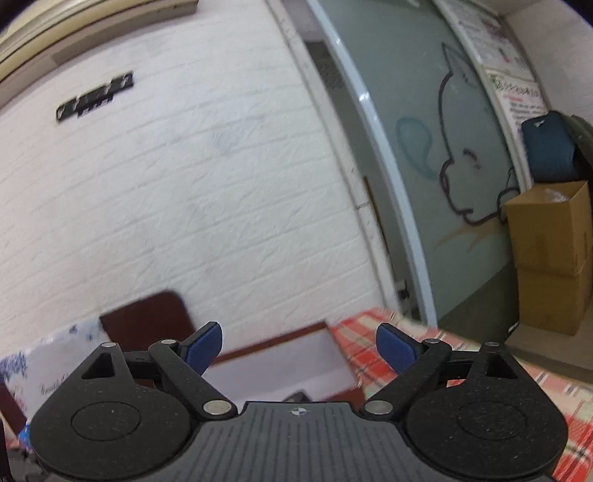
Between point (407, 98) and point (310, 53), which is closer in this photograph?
point (310, 53)

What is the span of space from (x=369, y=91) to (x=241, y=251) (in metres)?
0.605

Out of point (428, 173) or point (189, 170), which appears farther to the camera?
point (428, 173)

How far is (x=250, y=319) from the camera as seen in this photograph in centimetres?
64.4

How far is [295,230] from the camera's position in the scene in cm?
67.2

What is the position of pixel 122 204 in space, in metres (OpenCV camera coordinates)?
(-0.417, -0.130, 0.537)

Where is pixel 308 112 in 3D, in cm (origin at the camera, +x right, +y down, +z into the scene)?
(2.0, -40.0, 67.1)

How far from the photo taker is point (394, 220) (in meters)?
0.756

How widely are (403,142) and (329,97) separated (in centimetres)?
26.0

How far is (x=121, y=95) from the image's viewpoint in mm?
510

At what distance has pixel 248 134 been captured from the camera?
62.5 centimetres

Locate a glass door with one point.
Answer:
(456, 159)

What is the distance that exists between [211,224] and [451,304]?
788 millimetres

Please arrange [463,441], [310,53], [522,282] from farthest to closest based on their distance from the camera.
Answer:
[522,282], [310,53], [463,441]

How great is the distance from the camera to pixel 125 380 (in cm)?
5.8

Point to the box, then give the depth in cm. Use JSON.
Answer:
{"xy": [281, 365], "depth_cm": 45.6}

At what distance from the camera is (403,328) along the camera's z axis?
0.511m

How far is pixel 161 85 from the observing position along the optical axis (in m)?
0.545

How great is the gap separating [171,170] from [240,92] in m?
0.275
